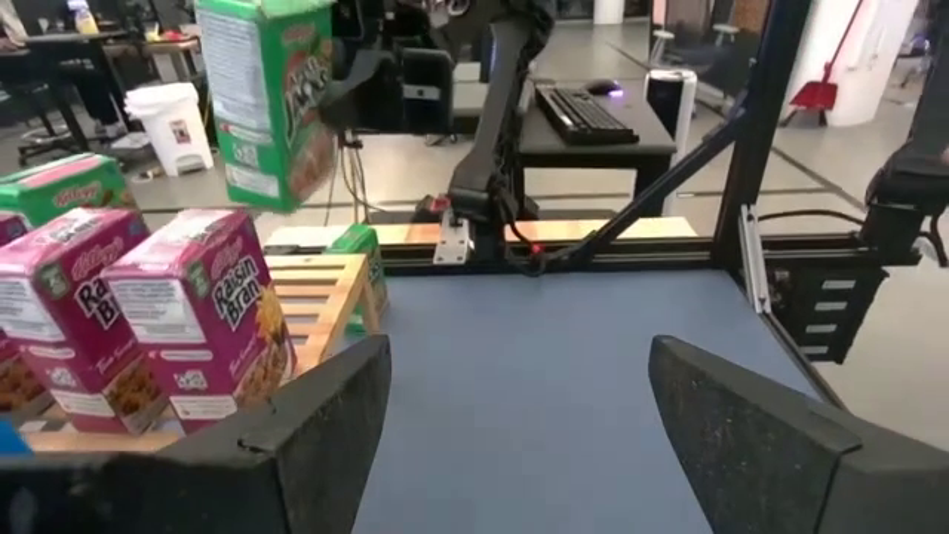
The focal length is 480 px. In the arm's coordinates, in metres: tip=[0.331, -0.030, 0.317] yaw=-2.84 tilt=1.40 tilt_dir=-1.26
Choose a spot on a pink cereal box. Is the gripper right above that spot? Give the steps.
Pink cereal box: pixel (67, 327)
Going straight down, the gripper lands: below the picture
Error right in the picture: about -0.227 m
Error up in the picture: about 0.114 m
Picture right, in the arm's axes = (cos(yaw), sin(yaw)) = (cos(-2.84), sin(-2.84)) = (-0.955, -0.297)
Picture up, in the arm's axes = (-sin(yaw), cos(yaw)) = (0.297, -0.955)
Move = error right * picture right + error up * picture up = -0.227 * (-0.955, -0.297) + 0.114 * (0.297, -0.955) = (0.251, -0.041) m
Target = tip + move = (0.331, -0.030) + (0.251, -0.041) = (0.582, -0.071) m
Length of the move = sqrt(0.251^2 + (-0.041)^2) = 0.254 m
Lined up (within 0.02 m)? 0.254 >= 0.02, so no
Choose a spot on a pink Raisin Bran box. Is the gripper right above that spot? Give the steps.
Pink Raisin Bran box: pixel (189, 282)
Going straight down, the gripper lands: below the picture
Error right in the picture: about -0.151 m
Error up in the picture: about 0.109 m
Picture right, in the arm's axes = (cos(yaw), sin(yaw)) = (cos(-2.84), sin(-2.84)) = (-0.955, -0.297)
Picture up, in the arm's axes = (-sin(yaw), cos(yaw)) = (0.297, -0.955)
Move = error right * picture right + error up * picture up = -0.151 * (-0.955, -0.297) + 0.109 * (0.297, -0.955) = (0.177, -0.059) m
Target = tip + move = (0.331, -0.030) + (0.177, -0.059) = (0.508, -0.089) m
Length of the move = sqrt(0.177^2 + (-0.059)^2) = 0.187 m
Lined up (within 0.02 m)? 0.187 >= 0.02, so no
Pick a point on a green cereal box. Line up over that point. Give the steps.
Green cereal box: pixel (264, 36)
Going straight down, the gripper lands: below the picture
Error right in the picture: about -0.115 m
Error up in the picture: about 0.174 m
Picture right, in the arm's axes = (cos(yaw), sin(yaw)) = (cos(-2.84), sin(-2.84)) = (-0.955, -0.297)
Picture up, in the arm's axes = (-sin(yaw), cos(yaw)) = (0.297, -0.955)
Move = error right * picture right + error up * picture up = -0.115 * (-0.955, -0.297) + 0.174 * (0.297, -0.955) = (0.162, -0.132) m
Target = tip + move = (0.331, -0.030) + (0.162, -0.132) = (0.493, -0.162) m
Length of the move = sqrt(0.162^2 + (-0.132)^2) = 0.209 m
Lined up to begin with (within 0.02 m)? 0.209 >= 0.02, so no
